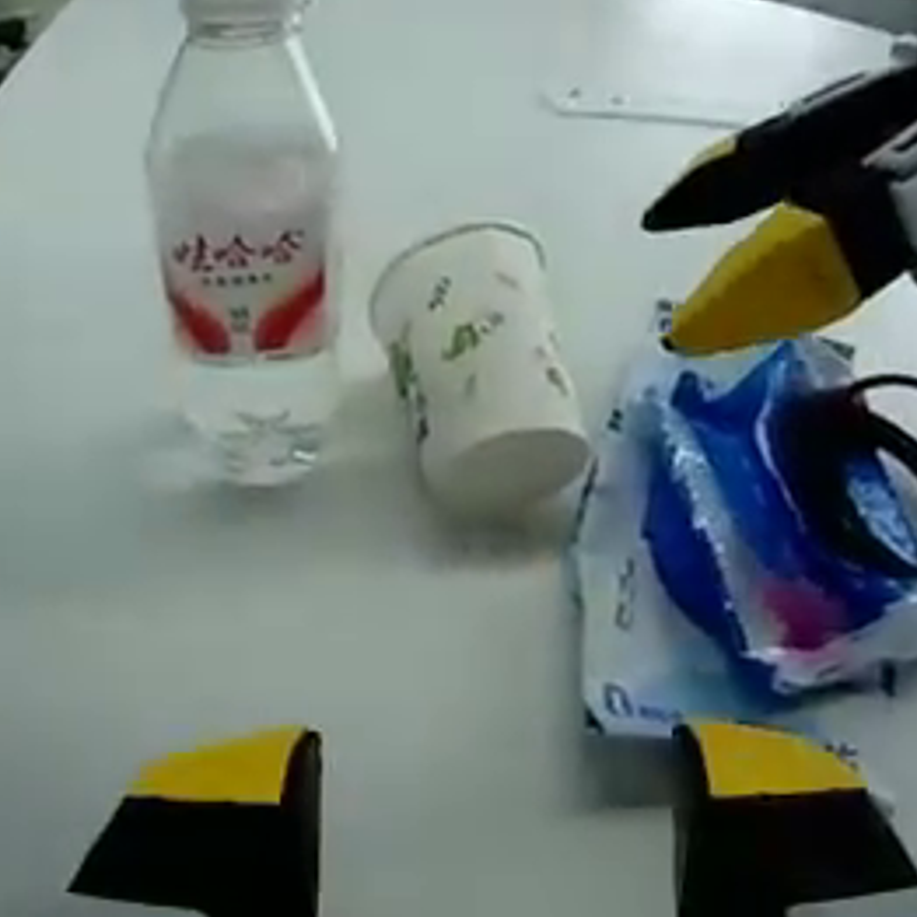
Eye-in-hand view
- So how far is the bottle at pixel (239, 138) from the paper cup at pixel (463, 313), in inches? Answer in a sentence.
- The straight-line distance between the bottle at pixel (239, 138) and the paper cup at pixel (463, 313) is 3.7 inches.
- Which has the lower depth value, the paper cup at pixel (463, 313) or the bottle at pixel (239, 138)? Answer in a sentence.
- Of the paper cup at pixel (463, 313) and the bottle at pixel (239, 138), the camera is closer to the bottle.
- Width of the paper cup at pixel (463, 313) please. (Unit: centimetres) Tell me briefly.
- The paper cup at pixel (463, 313) measures 5.2 centimetres across.
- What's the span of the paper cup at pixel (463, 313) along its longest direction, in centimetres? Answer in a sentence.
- Tip to tip, the paper cup at pixel (463, 313) measures about 9.9 centimetres.
